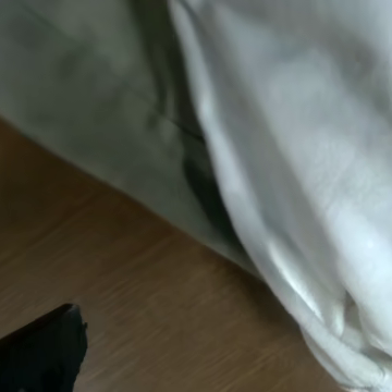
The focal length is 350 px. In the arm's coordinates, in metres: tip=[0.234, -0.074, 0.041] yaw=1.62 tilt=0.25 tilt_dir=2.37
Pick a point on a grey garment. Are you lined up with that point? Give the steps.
Grey garment: pixel (82, 99)
Going straight down, the gripper lands at: (218, 250)
Offset right in the image ≈ -0.045 m
Offset up in the image ≈ 0.058 m
Image right, in the arm's axes = (cos(yaw), sin(yaw)) = (cos(1.62), sin(1.62)) = (-0.049, 0.999)
Image up, in the arm's axes = (-sin(yaw), cos(yaw)) = (-0.999, -0.049)
Move = offset right * image right + offset up * image up = -0.045 * (-0.049, 0.999) + 0.058 * (-0.999, -0.049) = (-0.056, -0.048) m
Goal = tip + move = (0.234, -0.074) + (-0.056, -0.048) = (0.178, -0.122) m
Length of the move = sqrt((-0.056)^2 + (-0.048)^2) = 0.074 m
Lined up (within 0.02 m)? 0.074 >= 0.02, so no
